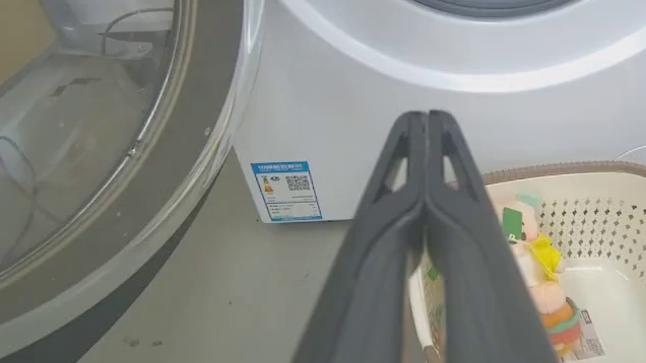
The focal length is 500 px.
**Point (228, 281) is how far from the camera? Use a full sentence.**
The depth at point (228, 281) is 700 millimeters.

**Distance of point (644, 34) from the lens? Use a full sentence.**
From the viewpoint of this photo, point (644, 34) is 427 millimeters away.

**Along the viewing direction, how far away is point (434, 0)? Use a full sentence.**
The depth at point (434, 0) is 450 millimeters.

**How far are point (498, 158) and point (434, 0) from each other? Use a full sentence.**
The 3D distance between point (498, 158) and point (434, 0) comes to 210 millimeters.

**What's the depth to point (523, 218)? Use a full sentence.**
Along the camera's viewing axis, point (523, 218) is 494 millimeters out.

**Relative to the camera, is point (399, 22) nearer than point (320, 120)? Yes or no?**
yes

